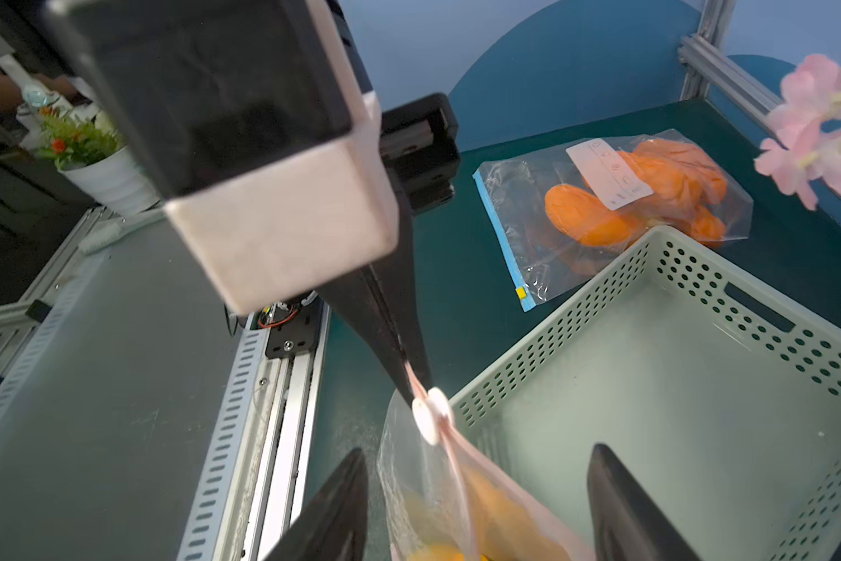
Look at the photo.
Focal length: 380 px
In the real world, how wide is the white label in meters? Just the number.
0.061
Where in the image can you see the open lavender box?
can't see any open lavender box
